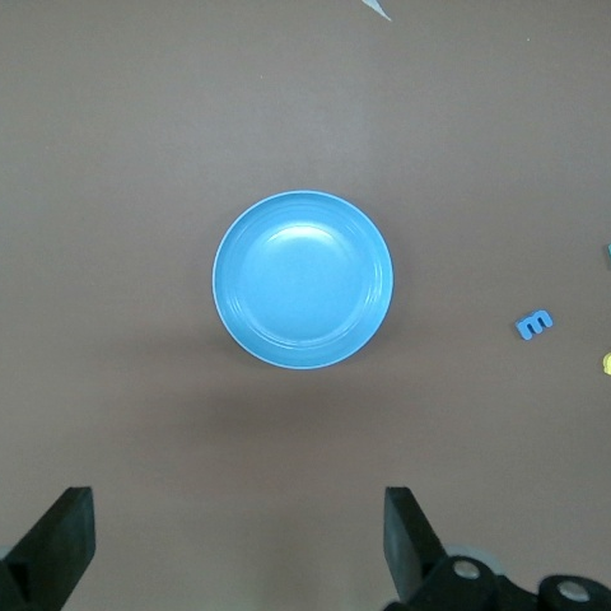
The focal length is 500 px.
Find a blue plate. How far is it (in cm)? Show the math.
Location: (303, 280)
Edge pixels: (211, 280), (392, 280)
Span in pixels = 392 - 211 = 181 px
True span ≈ 19.7 cm
Depth = focal length · true span / span in pixels = 500 · 19.7 / 181 = 54.4 cm
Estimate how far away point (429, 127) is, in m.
0.533
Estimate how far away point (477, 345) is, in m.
0.573
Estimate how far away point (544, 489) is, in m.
0.601
